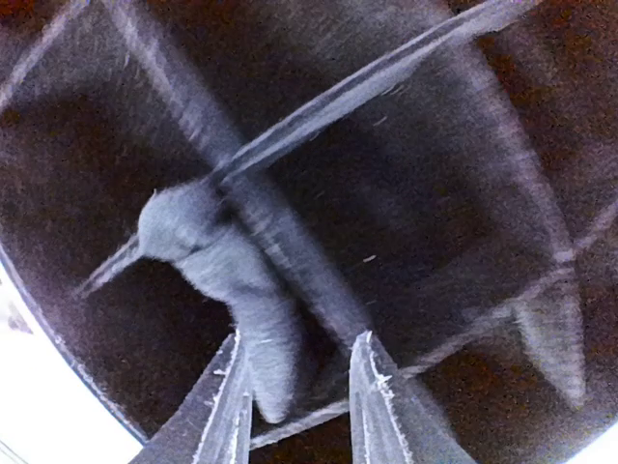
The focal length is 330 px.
Give me the fingertip distance to the black sock seen at (208,246). I need it in millimeters.
Answer: about 42 mm
